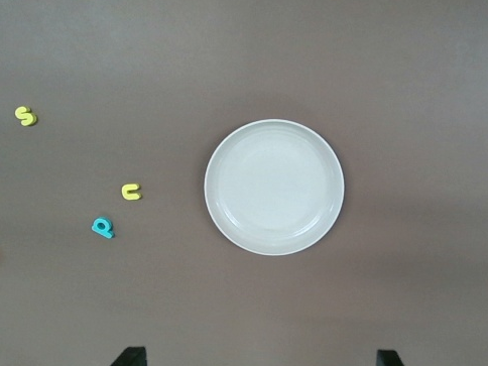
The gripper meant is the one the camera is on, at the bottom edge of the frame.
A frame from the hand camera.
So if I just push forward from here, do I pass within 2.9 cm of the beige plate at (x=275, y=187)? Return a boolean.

False

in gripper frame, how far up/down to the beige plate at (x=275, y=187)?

Up 5.5 cm

